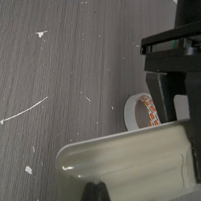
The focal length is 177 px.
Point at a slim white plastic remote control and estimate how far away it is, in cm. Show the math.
Position in the image: (128, 165)
Opposite edges: (58, 189), (193, 159)
Size in pixels = sqrt((193 - 58)^2 + (189 - 159)^2) = 138 px
Actual size: about 8.6 cm
Distance from the camera = focal length * actual size / size in pixels = 177 * 8.6 / 138 = 11.0 cm
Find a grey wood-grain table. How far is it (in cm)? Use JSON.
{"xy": [23, 67], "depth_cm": 26.1}
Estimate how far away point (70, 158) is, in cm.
9.7
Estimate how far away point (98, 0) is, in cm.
38.7
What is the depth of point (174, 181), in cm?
11.1
